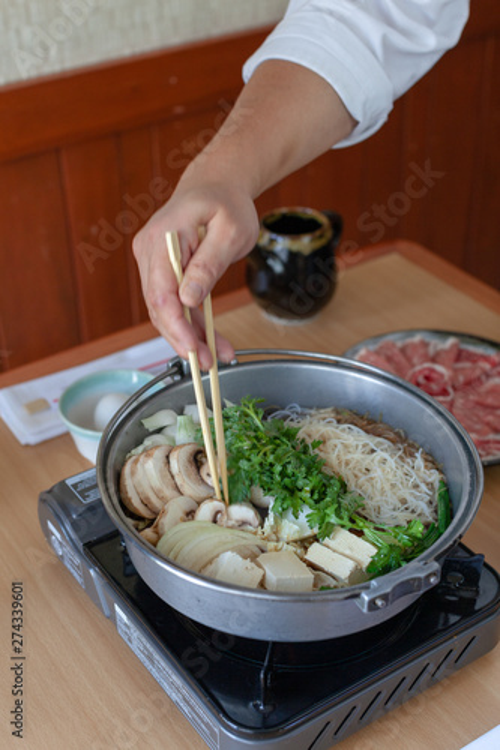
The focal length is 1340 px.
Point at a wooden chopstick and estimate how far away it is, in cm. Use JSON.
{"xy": [198, 383], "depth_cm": 96.0}
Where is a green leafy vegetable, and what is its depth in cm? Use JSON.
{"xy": [314, 486], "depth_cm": 98.1}
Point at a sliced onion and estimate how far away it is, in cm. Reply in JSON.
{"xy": [204, 543], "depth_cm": 93.8}
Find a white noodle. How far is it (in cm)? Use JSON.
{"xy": [377, 471], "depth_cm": 103.6}
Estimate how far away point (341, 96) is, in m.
1.127
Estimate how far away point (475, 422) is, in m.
1.203
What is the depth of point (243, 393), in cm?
109.9
